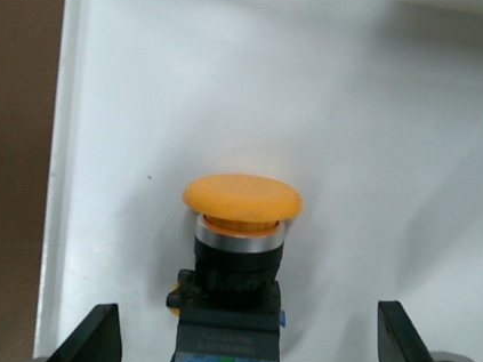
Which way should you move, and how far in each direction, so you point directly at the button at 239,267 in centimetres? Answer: left 0 centimeters, up 2 centimeters
